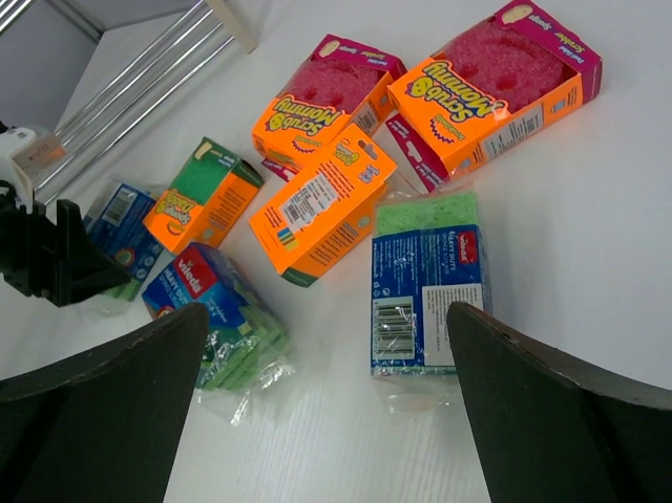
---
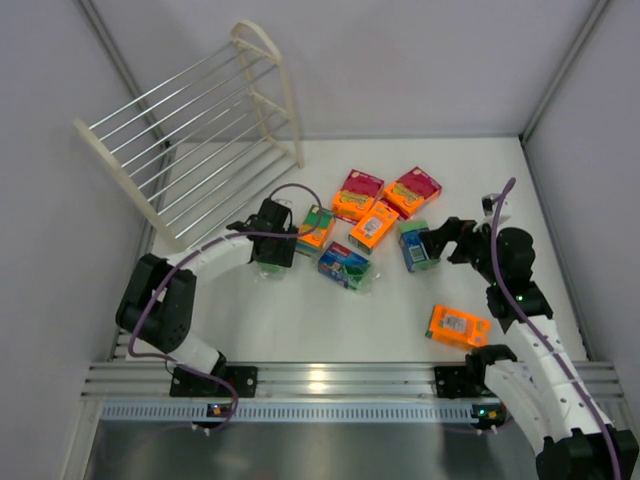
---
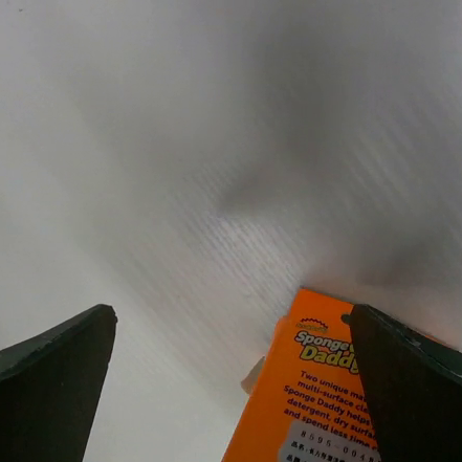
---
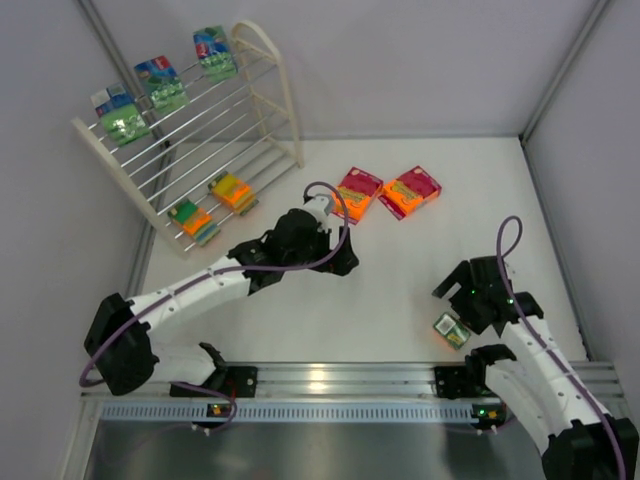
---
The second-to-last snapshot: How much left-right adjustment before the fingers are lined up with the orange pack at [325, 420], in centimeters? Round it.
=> Right 3cm.
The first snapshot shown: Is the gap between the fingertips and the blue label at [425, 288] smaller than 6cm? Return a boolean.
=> False
